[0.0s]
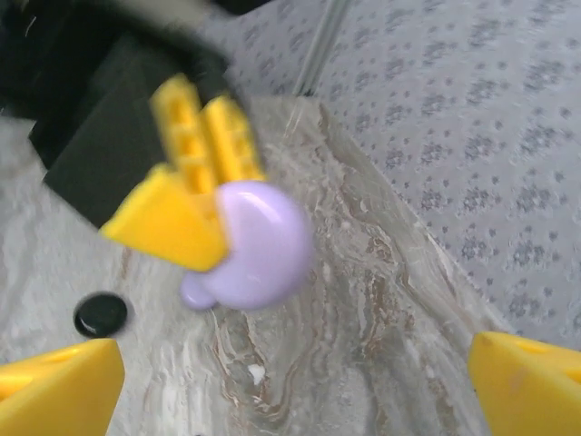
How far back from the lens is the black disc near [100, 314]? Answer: 35.5 cm
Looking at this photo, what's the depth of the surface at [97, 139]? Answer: 11.4 cm
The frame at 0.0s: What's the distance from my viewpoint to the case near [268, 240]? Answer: 12.3 cm
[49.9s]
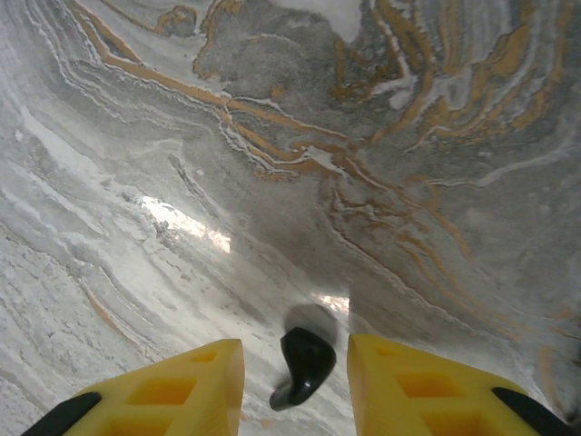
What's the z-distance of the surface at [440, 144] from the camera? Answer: 8.1 cm
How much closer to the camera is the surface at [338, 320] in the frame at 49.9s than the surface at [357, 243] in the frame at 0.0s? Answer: 47.5 cm
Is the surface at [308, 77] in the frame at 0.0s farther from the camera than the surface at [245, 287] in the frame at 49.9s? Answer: yes
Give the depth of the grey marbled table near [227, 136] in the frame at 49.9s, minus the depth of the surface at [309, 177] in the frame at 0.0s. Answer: -55.8 cm
